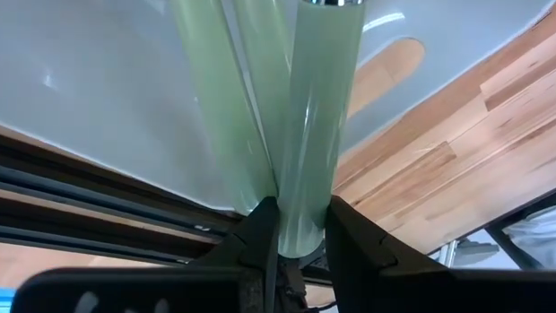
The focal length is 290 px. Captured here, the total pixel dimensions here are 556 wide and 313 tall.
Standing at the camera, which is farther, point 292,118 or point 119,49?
point 119,49

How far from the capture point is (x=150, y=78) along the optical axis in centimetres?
15.4

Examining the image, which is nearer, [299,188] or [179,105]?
[299,188]

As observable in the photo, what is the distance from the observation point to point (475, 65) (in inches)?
8.40

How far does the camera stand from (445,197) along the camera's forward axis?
36.9 centimetres

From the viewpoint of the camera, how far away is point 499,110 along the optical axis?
10.32 inches

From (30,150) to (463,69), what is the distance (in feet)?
0.94

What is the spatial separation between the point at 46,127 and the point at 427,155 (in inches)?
11.93

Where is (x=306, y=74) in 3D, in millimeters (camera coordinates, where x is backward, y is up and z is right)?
(-67, 19, 7)

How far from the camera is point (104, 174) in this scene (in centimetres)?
19.0

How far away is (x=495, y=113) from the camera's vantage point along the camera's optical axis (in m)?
0.26

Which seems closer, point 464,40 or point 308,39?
point 308,39

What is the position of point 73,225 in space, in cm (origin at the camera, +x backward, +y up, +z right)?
(-20.5, -5.0, -14.6)

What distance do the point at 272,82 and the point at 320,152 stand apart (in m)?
0.03

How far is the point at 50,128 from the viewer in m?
0.16

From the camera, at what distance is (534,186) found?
16.51 inches

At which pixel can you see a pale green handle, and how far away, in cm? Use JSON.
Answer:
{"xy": [318, 103], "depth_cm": 7.0}

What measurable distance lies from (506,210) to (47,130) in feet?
1.95
